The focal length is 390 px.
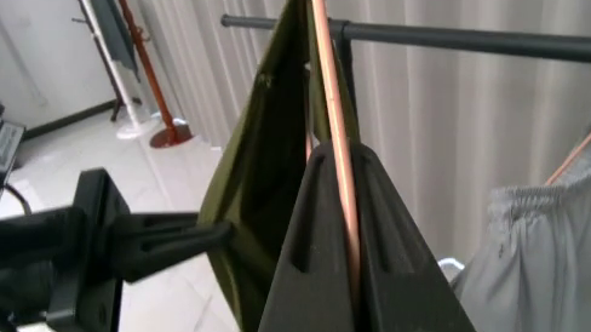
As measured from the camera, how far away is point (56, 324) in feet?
0.775

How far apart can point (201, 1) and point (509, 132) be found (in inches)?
72.01

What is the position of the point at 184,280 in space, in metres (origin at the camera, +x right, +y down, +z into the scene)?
(-0.515, 0.532, 1.842)

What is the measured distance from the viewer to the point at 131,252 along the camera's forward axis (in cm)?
28.4

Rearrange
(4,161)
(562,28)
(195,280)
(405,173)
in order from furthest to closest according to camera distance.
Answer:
(195,280), (405,173), (562,28), (4,161)

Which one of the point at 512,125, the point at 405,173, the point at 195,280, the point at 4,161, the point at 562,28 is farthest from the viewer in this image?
the point at 195,280

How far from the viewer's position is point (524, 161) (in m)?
1.116

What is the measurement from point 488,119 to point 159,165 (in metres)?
2.422

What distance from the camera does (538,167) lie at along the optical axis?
1094 mm

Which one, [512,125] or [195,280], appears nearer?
[512,125]

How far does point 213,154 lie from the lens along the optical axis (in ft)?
9.631

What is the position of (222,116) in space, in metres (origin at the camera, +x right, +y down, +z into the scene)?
(-0.511, -0.347, 2.761)

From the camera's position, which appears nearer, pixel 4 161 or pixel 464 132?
pixel 4 161

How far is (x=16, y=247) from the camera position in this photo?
24.9 cm

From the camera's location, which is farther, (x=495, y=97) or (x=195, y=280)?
(x=195, y=280)

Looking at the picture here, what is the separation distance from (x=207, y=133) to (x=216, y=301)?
1700mm

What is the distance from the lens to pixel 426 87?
1263 millimetres

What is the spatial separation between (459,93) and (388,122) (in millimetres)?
332

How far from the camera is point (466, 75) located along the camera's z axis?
1137 mm

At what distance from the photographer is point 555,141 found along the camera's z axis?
1021 millimetres

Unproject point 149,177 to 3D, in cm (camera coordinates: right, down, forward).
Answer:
(-103.0, 7.9, 279.9)

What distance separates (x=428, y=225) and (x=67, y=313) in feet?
4.747

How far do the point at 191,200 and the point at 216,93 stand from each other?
74.0cm
